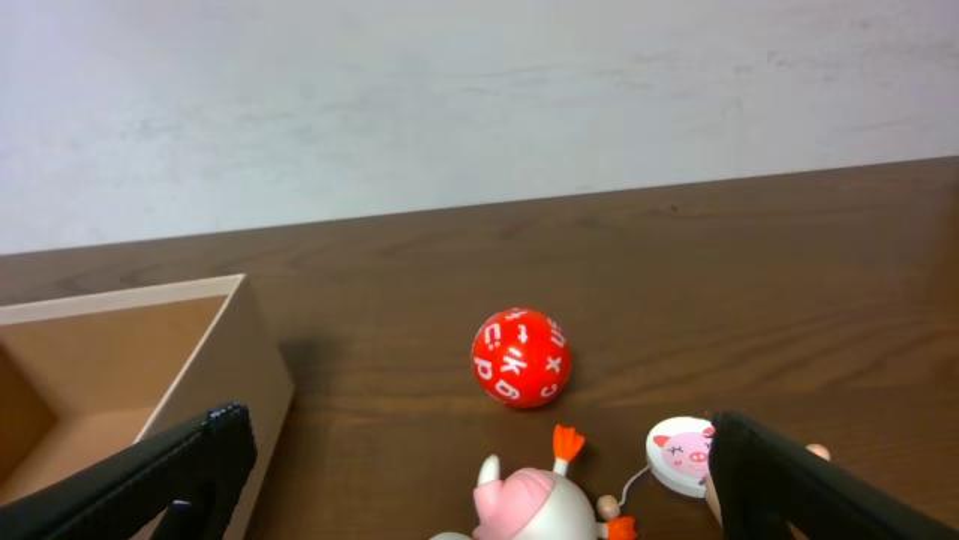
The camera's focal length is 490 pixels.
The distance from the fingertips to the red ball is 8 inches.
